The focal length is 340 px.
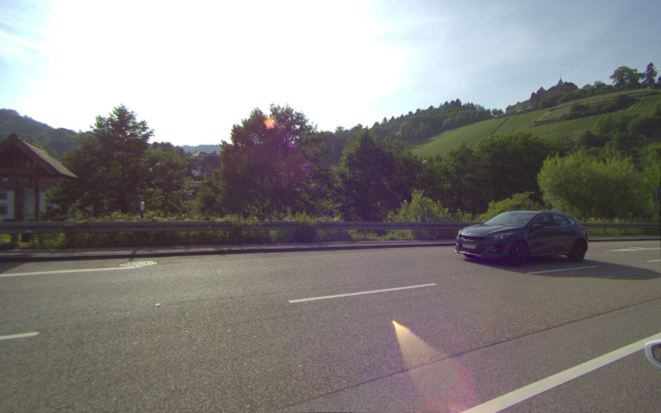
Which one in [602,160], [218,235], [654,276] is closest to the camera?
[654,276]

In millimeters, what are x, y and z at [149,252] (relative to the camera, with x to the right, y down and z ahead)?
(-4898, 1120, 9058)

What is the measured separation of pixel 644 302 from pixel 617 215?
79.8 ft

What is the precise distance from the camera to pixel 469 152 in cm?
5887

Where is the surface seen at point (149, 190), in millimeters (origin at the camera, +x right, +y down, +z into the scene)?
(-12901, -1228, 23871)

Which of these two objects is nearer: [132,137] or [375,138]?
[132,137]

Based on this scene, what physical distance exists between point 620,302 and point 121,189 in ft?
74.7

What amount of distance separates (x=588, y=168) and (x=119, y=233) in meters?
30.7

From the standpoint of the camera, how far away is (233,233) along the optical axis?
454 inches

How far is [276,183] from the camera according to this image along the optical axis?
29.6 metres

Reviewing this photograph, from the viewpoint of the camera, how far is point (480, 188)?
179 ft

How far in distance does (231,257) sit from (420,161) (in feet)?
118

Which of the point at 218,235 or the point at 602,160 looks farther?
the point at 602,160

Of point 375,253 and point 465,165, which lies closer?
point 375,253

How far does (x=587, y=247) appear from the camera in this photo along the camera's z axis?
1053 centimetres

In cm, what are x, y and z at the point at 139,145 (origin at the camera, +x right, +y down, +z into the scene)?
(-1286, -407, 2249)

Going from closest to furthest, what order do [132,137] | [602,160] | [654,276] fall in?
[654,276] < [132,137] < [602,160]

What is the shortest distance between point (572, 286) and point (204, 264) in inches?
299

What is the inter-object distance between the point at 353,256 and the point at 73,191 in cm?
2063

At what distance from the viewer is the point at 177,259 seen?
8.19 meters

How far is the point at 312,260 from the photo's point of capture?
884cm

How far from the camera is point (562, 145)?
73866 millimetres

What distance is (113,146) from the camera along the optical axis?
22259 millimetres
